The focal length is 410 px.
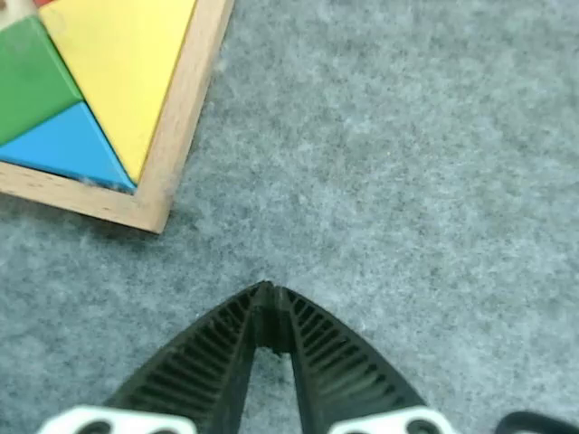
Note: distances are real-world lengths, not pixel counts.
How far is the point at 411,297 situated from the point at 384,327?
0.044ft

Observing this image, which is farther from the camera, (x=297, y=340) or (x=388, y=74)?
(x=388, y=74)

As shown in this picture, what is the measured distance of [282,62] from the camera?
0.14 m

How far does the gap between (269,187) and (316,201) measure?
0.02 metres

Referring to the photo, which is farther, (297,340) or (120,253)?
(120,253)

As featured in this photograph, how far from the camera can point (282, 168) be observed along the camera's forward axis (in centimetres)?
14.0

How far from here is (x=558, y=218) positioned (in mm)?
143

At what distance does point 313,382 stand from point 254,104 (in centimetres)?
9.5

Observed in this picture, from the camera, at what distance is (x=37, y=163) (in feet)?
0.42

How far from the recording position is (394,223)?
0.458 ft

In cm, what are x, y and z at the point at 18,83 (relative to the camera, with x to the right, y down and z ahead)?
(-9.0, -4.3, 13.0)

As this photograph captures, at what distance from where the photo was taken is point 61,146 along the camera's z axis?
0.13m

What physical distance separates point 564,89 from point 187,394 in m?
0.16

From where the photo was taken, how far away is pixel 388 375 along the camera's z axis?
0.286 ft

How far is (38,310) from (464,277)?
0.456 feet

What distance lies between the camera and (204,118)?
0.463ft

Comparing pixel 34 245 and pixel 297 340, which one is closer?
pixel 297 340

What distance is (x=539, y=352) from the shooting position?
0.446 feet

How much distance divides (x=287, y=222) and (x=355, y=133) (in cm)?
4.0

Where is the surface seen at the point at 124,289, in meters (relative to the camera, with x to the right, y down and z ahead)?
(-0.057, 0.023, 0.132)

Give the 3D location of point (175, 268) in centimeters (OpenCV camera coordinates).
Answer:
(-4.1, 1.7, 13.4)
